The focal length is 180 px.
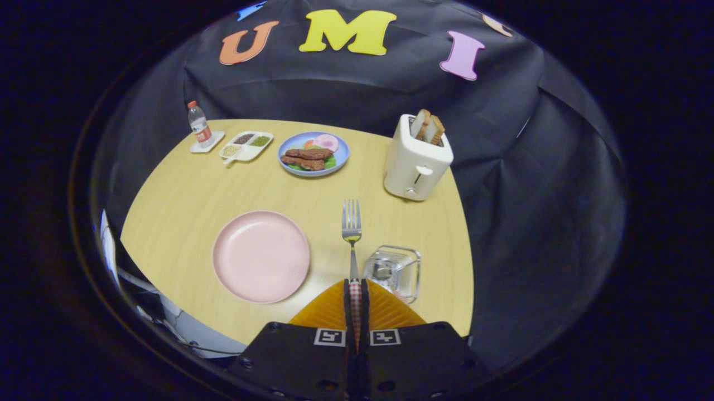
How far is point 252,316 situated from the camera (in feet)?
0.710

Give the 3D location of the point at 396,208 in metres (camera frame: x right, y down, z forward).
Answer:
(0.085, 0.010, 0.441)

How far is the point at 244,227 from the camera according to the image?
0.318 meters

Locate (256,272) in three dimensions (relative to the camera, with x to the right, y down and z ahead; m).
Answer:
(-0.199, 0.146, 0.273)

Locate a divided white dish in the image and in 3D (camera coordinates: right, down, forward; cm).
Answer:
(246, 146), at (-36.8, -21.4, 45.6)

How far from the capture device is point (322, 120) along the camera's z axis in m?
0.678

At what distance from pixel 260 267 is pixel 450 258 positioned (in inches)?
16.22

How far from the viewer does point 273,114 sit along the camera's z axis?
642 mm

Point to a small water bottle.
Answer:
(199, 125)

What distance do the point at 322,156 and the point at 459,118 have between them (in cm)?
61.5

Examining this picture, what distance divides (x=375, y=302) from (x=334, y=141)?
52.5cm

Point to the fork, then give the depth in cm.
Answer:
[351, 234], 18.8 cm

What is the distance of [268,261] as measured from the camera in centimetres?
29.3

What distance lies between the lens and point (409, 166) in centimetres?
36.9

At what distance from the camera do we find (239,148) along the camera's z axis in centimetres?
44.5

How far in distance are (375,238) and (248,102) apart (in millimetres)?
864

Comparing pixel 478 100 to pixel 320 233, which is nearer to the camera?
pixel 320 233

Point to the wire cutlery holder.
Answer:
(393, 272)

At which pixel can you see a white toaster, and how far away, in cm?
[415, 161], 35.1 cm

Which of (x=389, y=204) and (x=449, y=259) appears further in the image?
(x=389, y=204)

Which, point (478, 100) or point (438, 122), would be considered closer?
point (438, 122)

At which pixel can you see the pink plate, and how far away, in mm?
(260, 256), 295 mm

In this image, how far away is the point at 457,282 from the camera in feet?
1.080
